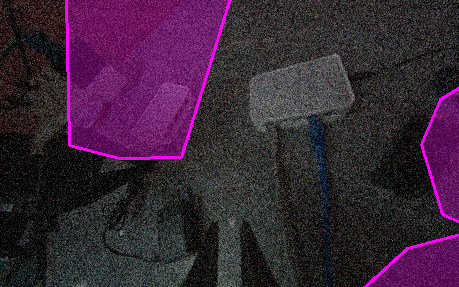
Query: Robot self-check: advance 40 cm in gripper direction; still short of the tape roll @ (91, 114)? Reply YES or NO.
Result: NO
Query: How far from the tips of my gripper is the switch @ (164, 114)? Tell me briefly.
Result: Roughly 20.7 cm.
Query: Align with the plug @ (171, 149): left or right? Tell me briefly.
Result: Hmm, left.
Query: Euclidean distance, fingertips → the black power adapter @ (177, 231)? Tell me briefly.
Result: approx 9.5 cm
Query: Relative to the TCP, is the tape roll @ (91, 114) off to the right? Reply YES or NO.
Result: NO
